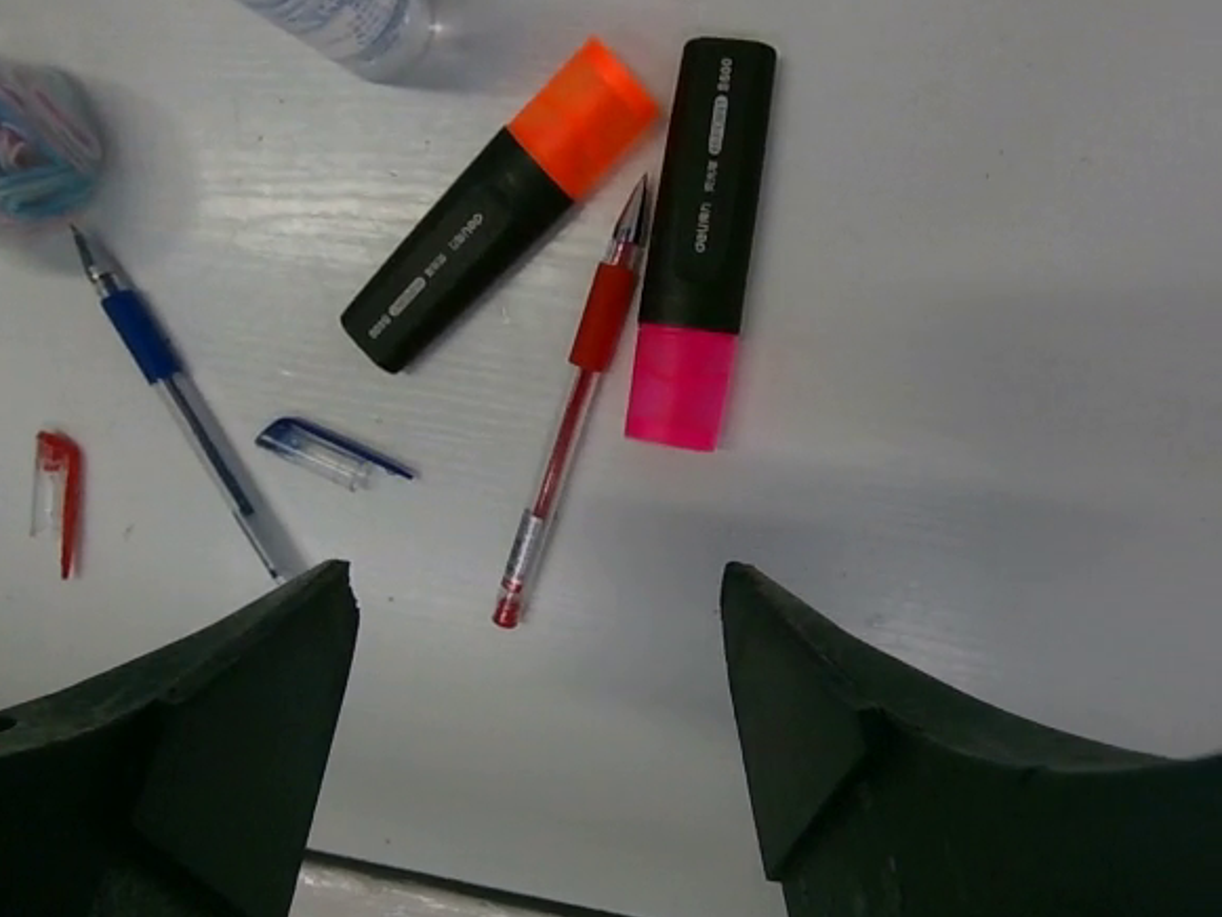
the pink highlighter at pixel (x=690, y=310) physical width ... 26 millimetres.
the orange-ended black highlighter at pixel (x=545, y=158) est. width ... 26 millimetres.
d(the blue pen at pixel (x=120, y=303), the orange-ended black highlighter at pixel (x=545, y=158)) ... 140 millimetres.
